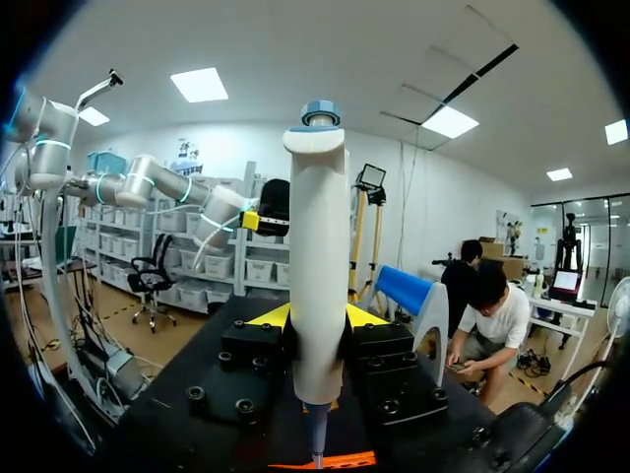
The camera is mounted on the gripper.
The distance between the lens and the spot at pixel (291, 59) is 142 cm.
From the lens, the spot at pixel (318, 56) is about 137 cm away.
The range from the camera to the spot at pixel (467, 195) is 298 cm.
